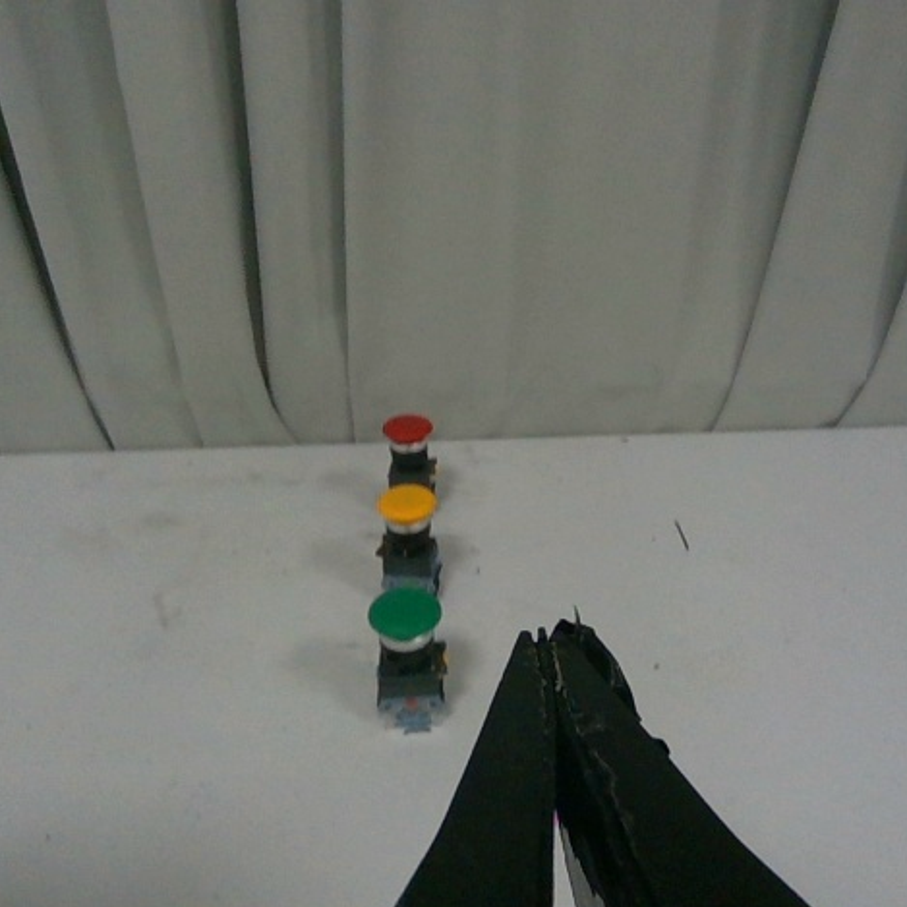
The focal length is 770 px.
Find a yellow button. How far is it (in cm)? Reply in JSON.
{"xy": [407, 503], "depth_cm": 48.5}
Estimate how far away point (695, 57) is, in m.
0.519
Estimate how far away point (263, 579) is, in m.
0.544
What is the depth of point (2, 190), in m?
0.572
